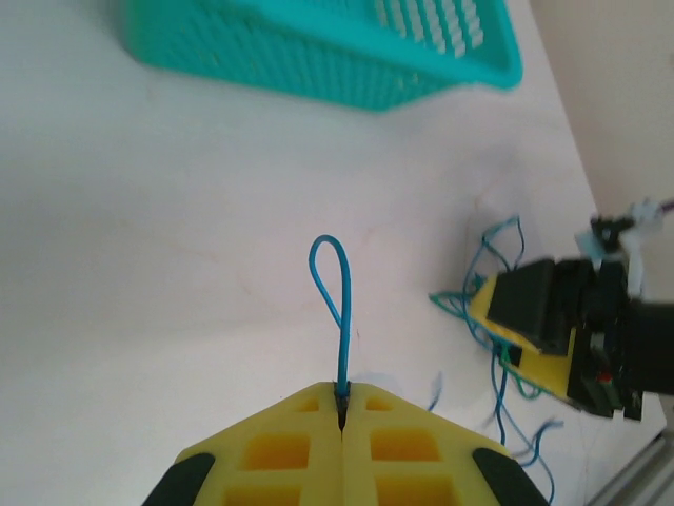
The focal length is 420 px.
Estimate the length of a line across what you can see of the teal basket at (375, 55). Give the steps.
Actual size ~ 23.9 cm
Edges: (134, 55), (518, 55)
Size in the image = 518 - 134 = 384 px
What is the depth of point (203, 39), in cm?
20.0
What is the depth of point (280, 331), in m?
0.241
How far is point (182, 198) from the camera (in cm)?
22.7
